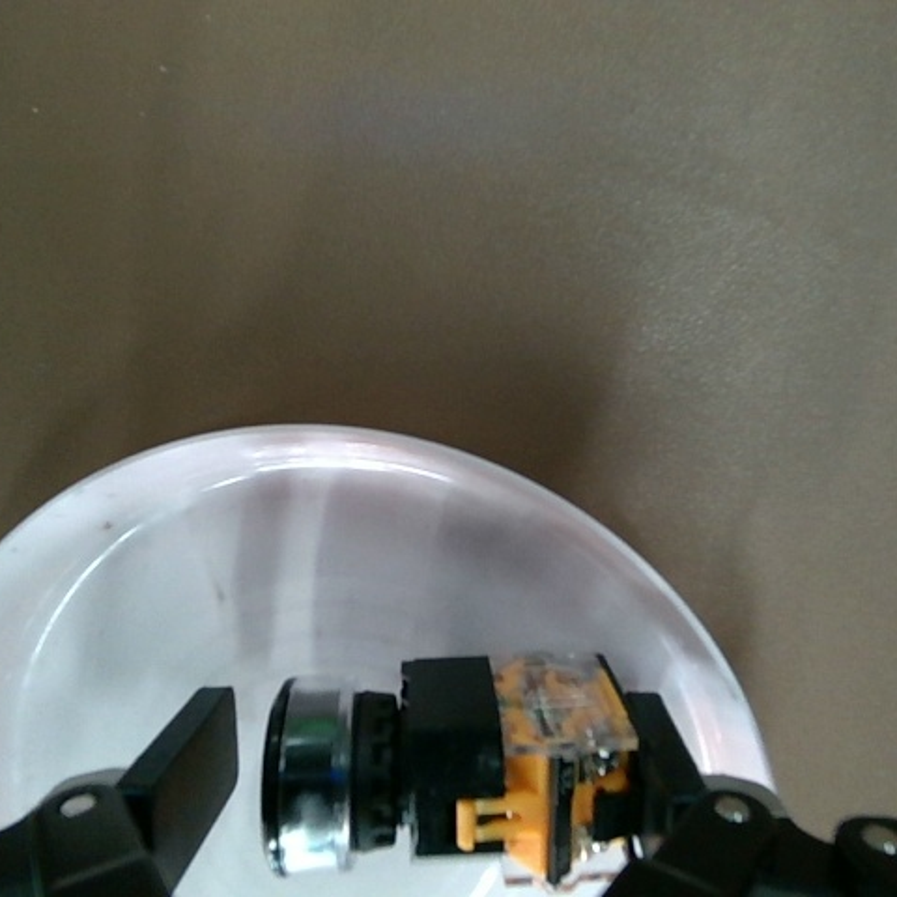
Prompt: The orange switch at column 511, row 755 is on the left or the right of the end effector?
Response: Right.

